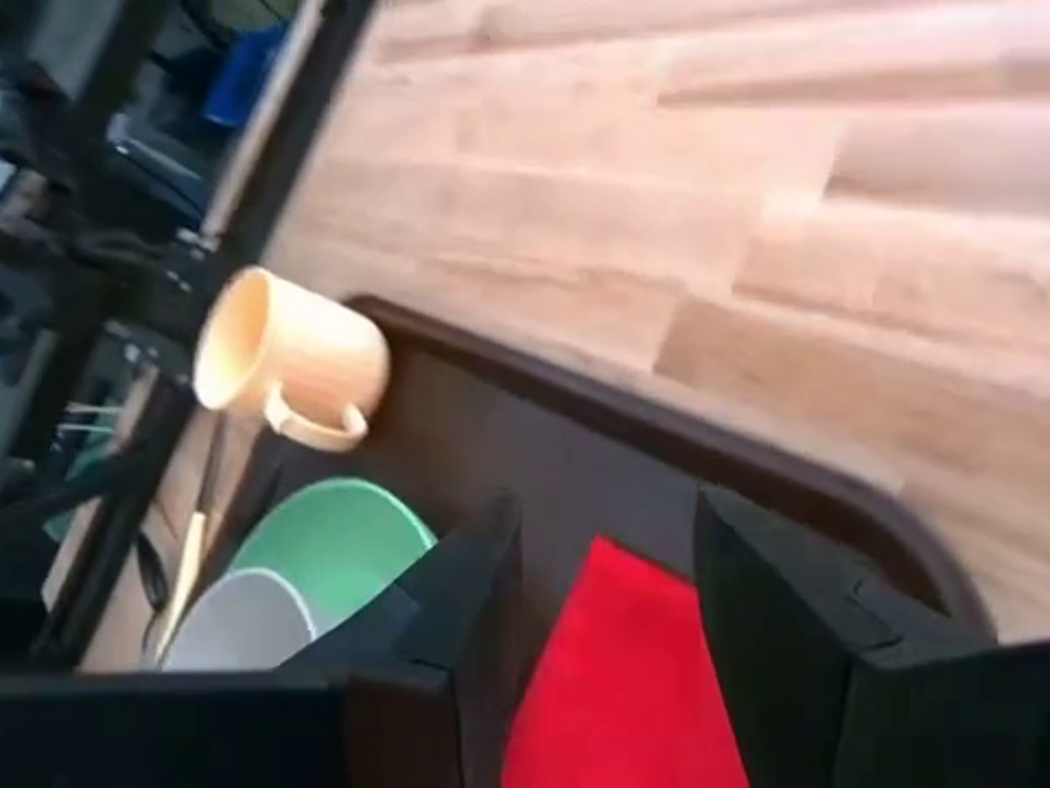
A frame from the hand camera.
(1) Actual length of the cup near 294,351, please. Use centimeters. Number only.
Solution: 11.6
